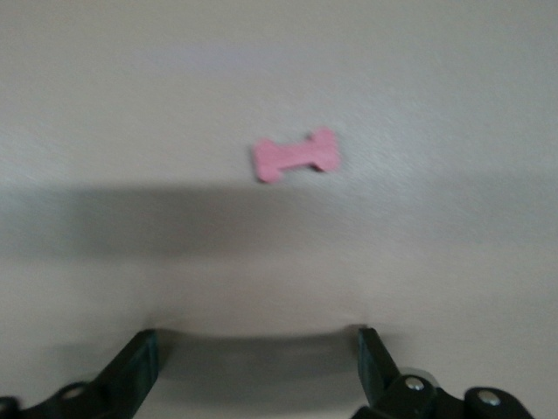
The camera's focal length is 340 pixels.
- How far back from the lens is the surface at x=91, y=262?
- 14.2 cm
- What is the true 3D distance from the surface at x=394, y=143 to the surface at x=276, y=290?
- 8.1 cm
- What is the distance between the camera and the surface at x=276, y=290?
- 14.6 cm
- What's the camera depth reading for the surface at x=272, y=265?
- 14.5 cm
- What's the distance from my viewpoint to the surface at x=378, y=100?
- 14.2 cm
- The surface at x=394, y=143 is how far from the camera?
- 14.4 cm
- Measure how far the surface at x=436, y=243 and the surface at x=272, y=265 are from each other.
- 7.3 cm
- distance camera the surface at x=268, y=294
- 14.6 cm
